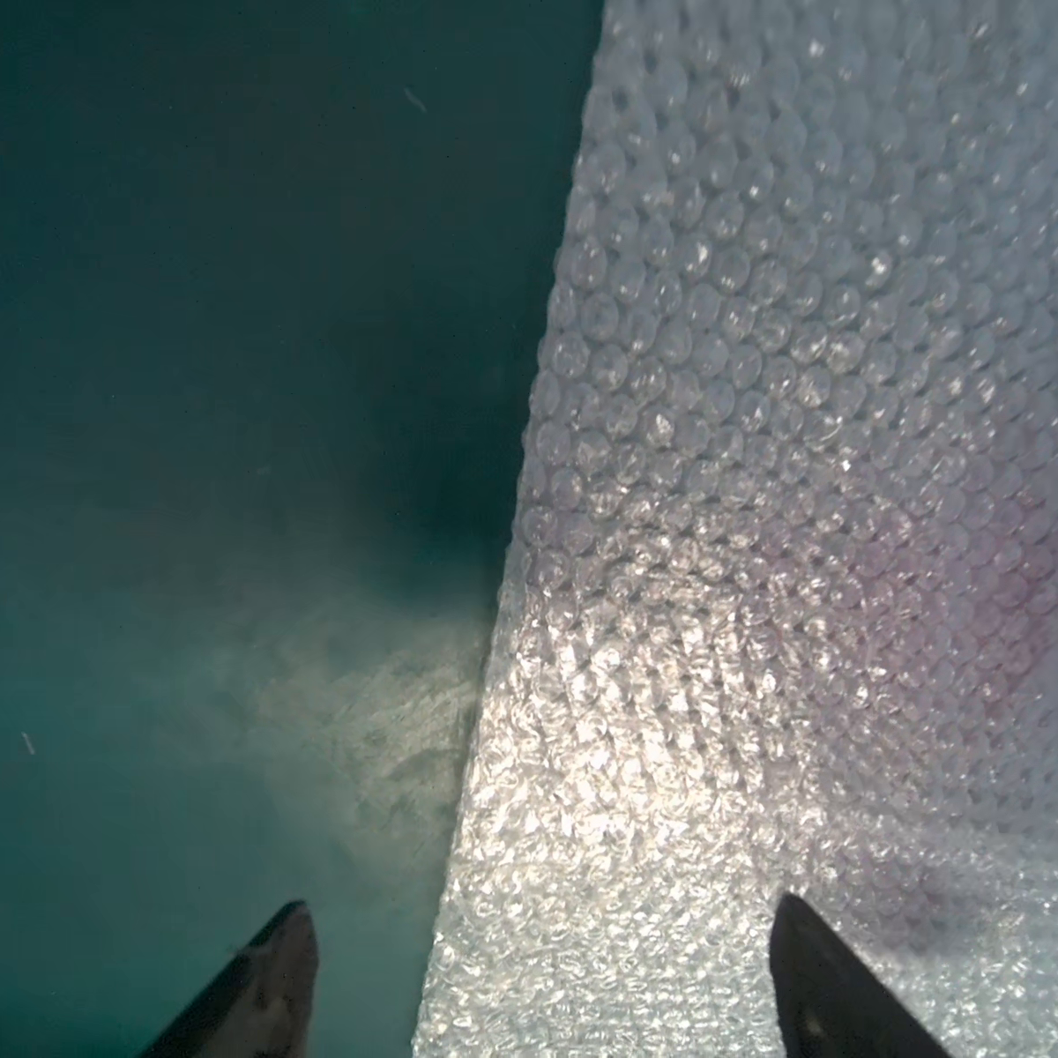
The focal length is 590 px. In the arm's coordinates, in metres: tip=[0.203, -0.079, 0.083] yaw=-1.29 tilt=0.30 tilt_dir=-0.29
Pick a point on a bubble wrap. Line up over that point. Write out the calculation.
Bubble wrap: at (973, 306)
Where the gripper would land: (506, 687)
Error right in the image ≈ 0.113 m
Error up in the image ≈ 0.091 m
Image right, in the arm's axes = (cos(yaw), sin(yaw)) = (cos(-1.29), sin(-1.29)) = (0.277, -0.961)
Image up, in the arm's axes = (-sin(yaw), cos(yaw)) = (0.961, 0.277)
Move = error right × image right + error up × image up = 0.113 × (0.277, -0.961) + 0.091 × (0.961, 0.277) = (0.119, -0.083) m
New position = tip + move = (0.203, -0.079) + (0.119, -0.083) = (0.322, -0.162) m
Length of the move = √(0.119² + (-0.083)²) = 0.145 m
Already lined up (within 0.02 m)? 0.145 ≥ 0.02, so no
